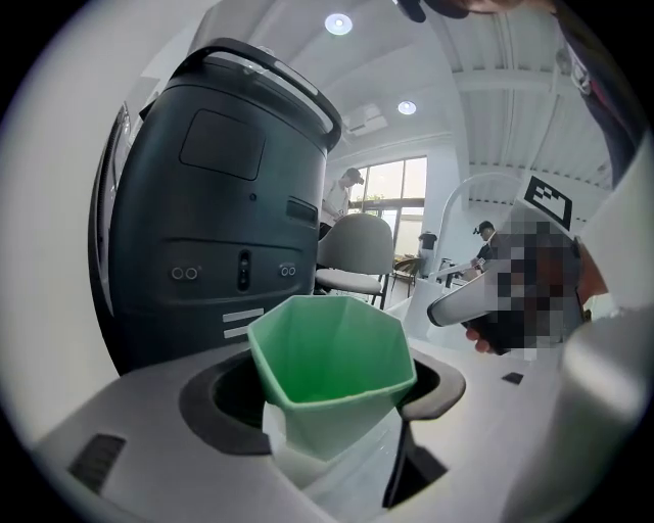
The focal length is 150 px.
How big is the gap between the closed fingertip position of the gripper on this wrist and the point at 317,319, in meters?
0.021

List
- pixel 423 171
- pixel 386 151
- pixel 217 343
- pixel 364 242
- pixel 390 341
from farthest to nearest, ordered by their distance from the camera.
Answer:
pixel 386 151 → pixel 423 171 → pixel 364 242 → pixel 217 343 → pixel 390 341

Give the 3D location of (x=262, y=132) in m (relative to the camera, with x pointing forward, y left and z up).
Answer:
(0.260, 0.138, 0.282)

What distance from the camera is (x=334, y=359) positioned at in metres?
0.108

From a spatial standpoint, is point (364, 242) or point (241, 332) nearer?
point (241, 332)

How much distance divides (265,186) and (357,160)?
6.839m

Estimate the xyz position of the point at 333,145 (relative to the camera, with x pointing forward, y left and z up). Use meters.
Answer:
(0.451, -0.025, 0.399)

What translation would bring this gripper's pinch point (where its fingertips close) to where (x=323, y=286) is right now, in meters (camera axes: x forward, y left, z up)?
(0.802, 0.025, -0.090)

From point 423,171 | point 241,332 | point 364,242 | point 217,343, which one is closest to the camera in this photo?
point 217,343

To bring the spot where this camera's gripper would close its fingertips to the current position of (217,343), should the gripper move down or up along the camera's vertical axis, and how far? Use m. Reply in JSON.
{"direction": "down", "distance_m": 0.120}

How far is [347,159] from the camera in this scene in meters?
5.736

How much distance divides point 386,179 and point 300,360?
6.323 m

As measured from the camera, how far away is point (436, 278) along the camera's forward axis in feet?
0.885

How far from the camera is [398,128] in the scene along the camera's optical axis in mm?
3884

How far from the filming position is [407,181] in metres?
4.546

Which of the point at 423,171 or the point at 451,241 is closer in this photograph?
the point at 451,241

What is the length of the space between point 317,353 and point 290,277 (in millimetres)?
309

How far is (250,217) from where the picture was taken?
0.954 feet

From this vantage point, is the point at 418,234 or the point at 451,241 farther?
the point at 418,234

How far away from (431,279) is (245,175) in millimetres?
422

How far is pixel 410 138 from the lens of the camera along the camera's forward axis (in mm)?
3696

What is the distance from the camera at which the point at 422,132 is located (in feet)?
11.168

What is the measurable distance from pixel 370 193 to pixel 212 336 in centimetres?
638.9

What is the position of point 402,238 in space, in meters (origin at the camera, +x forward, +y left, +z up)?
(4.789, -2.518, 0.802)

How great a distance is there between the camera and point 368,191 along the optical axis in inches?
223.53

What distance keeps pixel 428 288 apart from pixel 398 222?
5316mm

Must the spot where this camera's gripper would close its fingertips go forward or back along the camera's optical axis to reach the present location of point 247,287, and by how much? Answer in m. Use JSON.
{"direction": "forward", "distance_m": 0.202}
